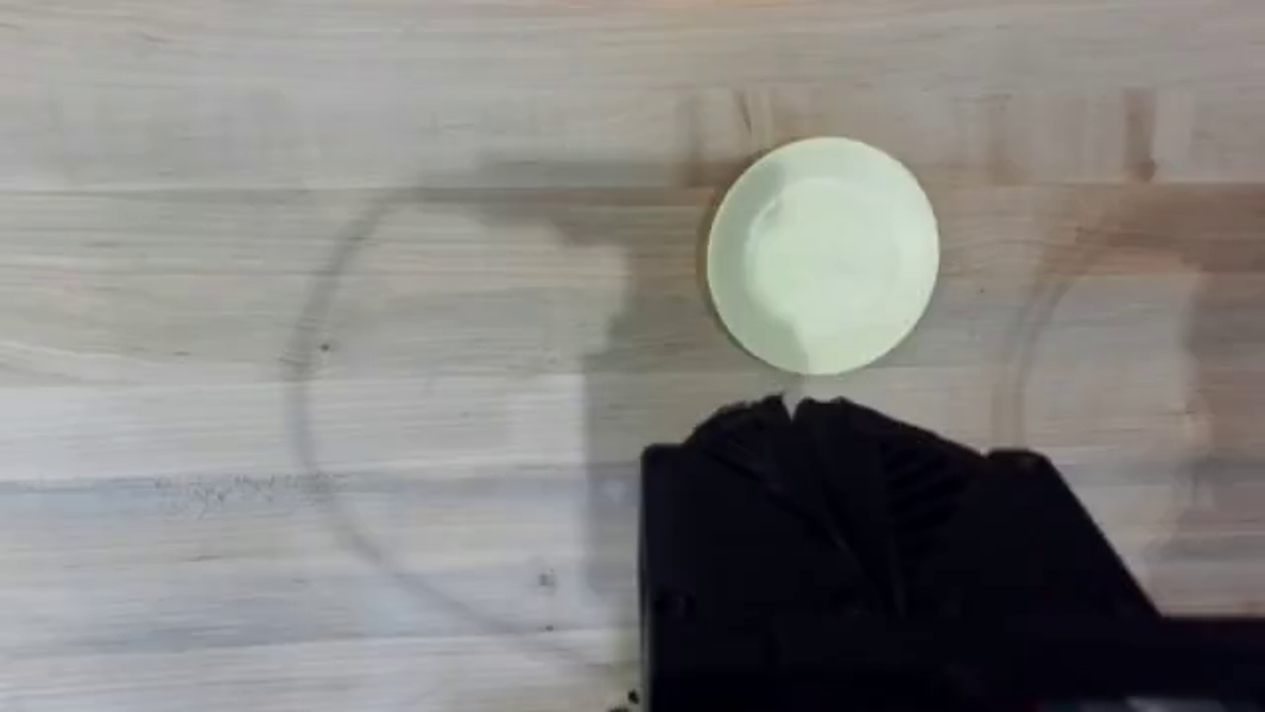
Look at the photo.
1. 30 centimeters wide hole, the cream plate pass or not
yep
2. From this vantage point, how far off is the cream plate? [centimeters] Digits only.
35.4
